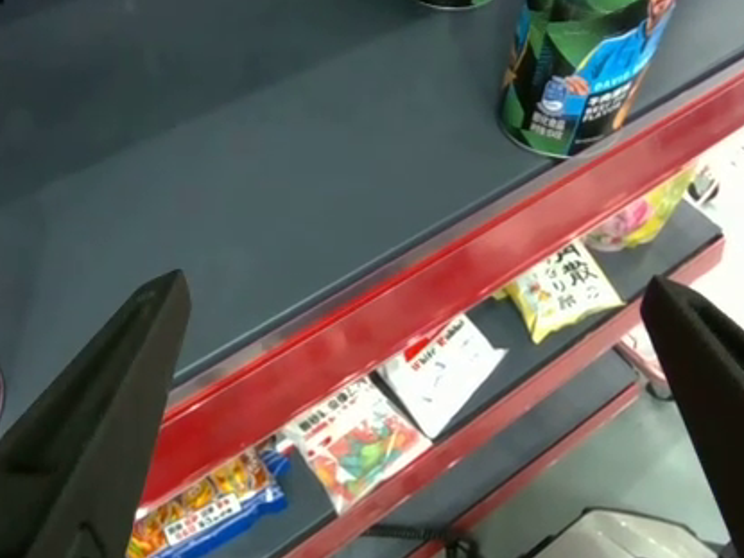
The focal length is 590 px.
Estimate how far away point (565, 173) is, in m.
0.30
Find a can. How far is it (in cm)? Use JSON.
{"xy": [588, 29], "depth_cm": 24.6}
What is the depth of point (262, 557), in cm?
58.8
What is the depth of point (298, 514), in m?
0.61
